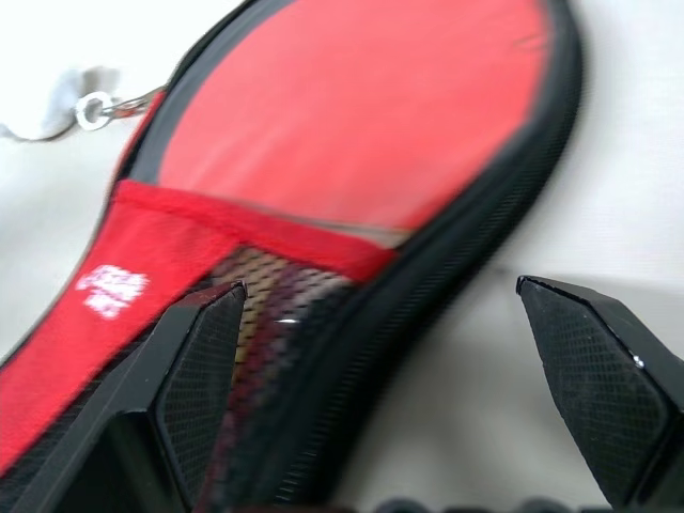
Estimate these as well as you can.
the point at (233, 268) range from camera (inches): 5.0
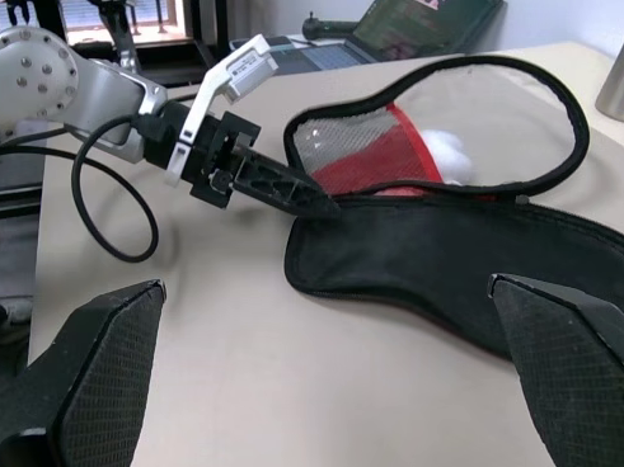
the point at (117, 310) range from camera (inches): 3.1
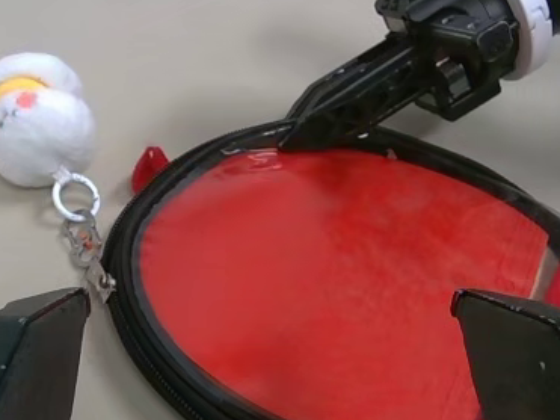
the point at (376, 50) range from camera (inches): 11.1
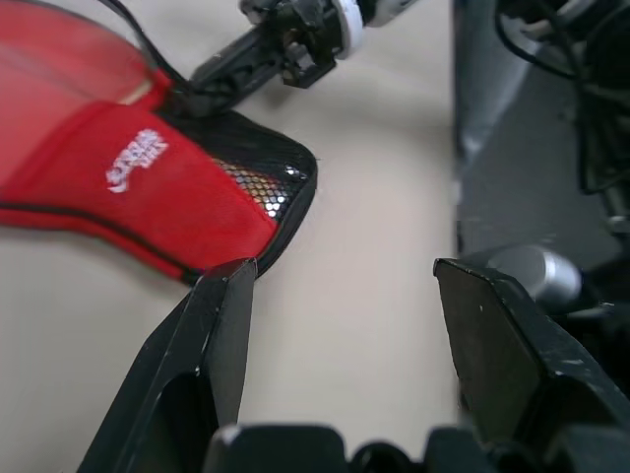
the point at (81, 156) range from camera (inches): 7.5
